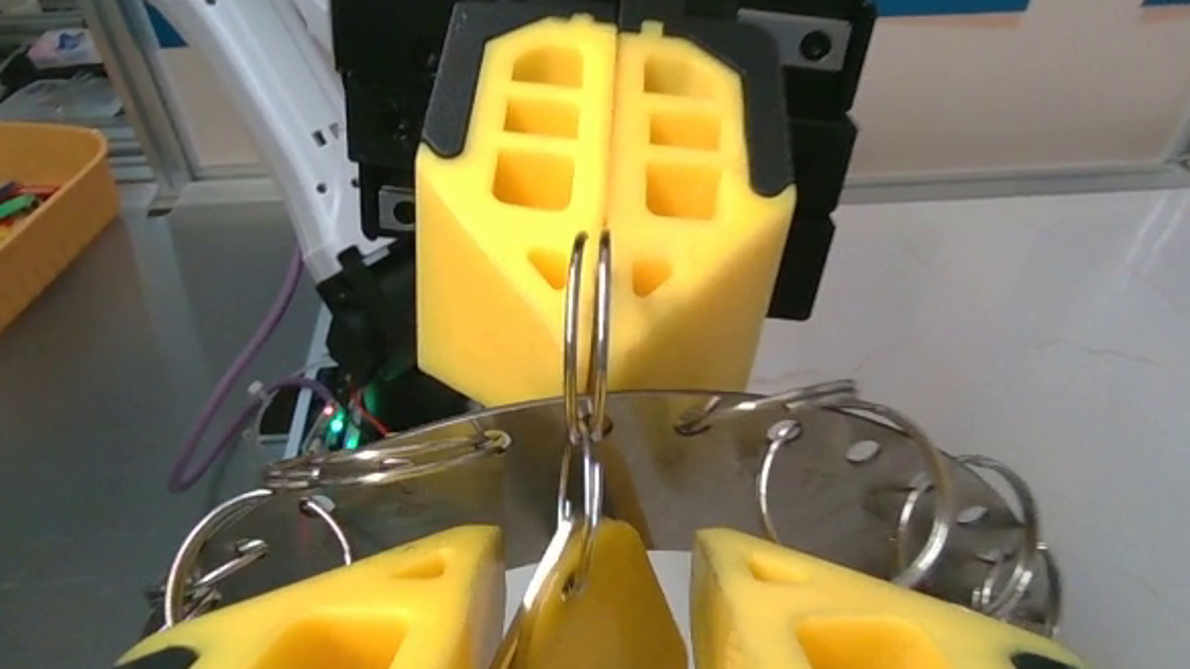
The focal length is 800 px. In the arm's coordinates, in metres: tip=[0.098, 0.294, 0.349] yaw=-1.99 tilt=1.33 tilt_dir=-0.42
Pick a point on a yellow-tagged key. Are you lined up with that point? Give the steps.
Yellow-tagged key: pixel (622, 655)
Going straight down, the gripper lands at: (598, 563)
Gap right in the image ~ 0.002 m
Gap up in the image ~ -0.005 m
Image right, in the arm's axes = (cos(yaw), sin(yaw)) = (cos(-1.99), sin(-1.99)) = (-0.407, -0.913)
Image up, in the arm's axes = (-sin(yaw), cos(yaw)) = (0.913, -0.407)
Move = gap right * image right + gap up * image up = 0.002 * (-0.407, -0.913) + (-0.005) * (0.913, -0.407) = (-0.005, 0.000) m
Goal = tip + move = (0.098, 0.294) + (-0.005, 0.000) = (0.093, 0.294) m
Distance to move = sqrt((-0.005)**2 + 0.000**2) = 0.005 m
Lined up (within 0.02 m)? 0.005 < 0.02, so yes
